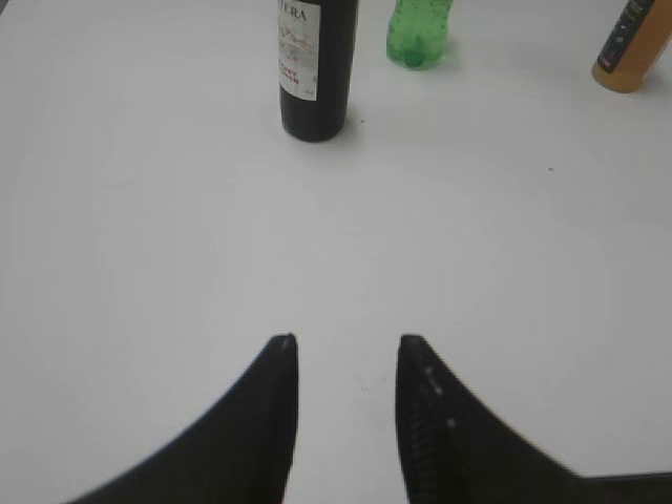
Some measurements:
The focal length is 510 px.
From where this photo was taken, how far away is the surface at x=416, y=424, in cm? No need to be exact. 10 cm.
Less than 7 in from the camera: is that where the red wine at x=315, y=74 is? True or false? False.
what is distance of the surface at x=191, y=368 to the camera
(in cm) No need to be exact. 32 cm.
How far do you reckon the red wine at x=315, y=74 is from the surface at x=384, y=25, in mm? 242 mm.
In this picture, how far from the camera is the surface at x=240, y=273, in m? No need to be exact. 0.37 m.
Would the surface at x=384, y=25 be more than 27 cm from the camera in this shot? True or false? True.
